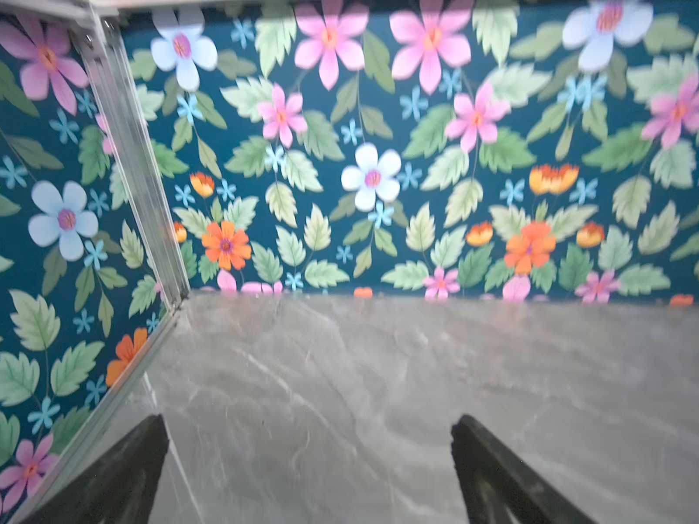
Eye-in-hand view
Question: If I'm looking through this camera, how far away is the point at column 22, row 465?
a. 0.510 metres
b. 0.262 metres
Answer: b

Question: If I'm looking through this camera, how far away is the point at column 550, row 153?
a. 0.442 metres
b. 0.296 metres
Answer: a

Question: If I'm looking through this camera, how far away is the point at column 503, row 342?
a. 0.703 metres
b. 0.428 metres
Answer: b

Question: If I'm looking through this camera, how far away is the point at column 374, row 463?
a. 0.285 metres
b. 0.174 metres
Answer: a

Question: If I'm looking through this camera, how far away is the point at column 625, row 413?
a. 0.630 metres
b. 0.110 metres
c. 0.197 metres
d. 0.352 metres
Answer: d

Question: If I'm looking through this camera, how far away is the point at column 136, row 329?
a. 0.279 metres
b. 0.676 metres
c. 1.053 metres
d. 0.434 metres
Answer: d

